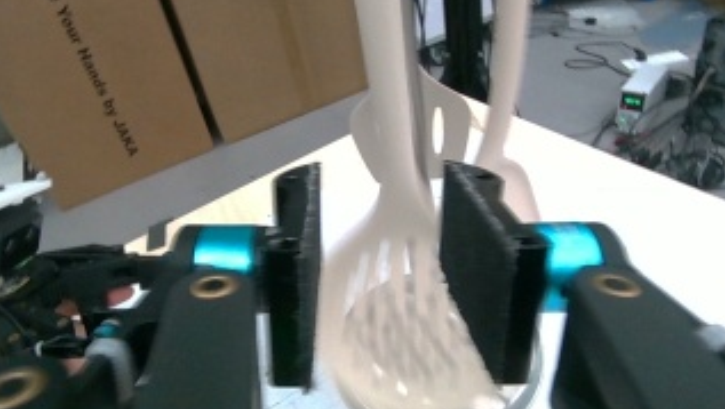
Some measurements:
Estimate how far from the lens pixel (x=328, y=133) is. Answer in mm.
2110 millimetres
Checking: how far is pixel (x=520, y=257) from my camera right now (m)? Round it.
0.08 metres
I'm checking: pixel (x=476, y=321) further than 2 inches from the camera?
Yes
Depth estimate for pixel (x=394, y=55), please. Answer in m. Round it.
0.09 metres
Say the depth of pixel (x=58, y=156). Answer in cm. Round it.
181 centimetres
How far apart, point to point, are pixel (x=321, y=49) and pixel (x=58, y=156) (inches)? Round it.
45 inches
